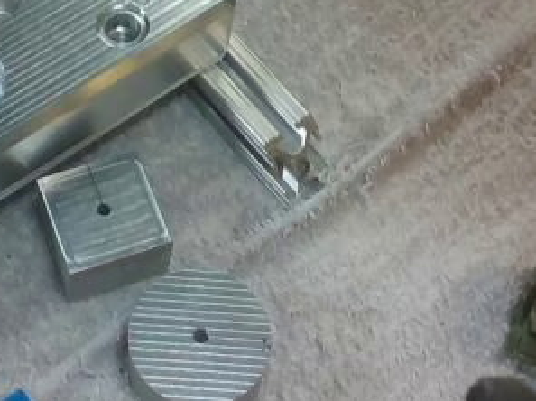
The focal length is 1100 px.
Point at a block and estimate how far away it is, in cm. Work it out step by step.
Location: (103, 226)
Edge pixels: (84, 165), (124, 285)
Size in pixels = sqrt((124 - 84)^2 + (285 - 165)^2) = 126 px
Physical size: about 4.6 cm
Distance from the camera = focal length * physical size / size in pixels = 1100 * 4.6 / 126 = 40.2 cm
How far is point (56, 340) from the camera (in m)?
0.399
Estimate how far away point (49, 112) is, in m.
0.384
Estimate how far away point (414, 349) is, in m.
0.404
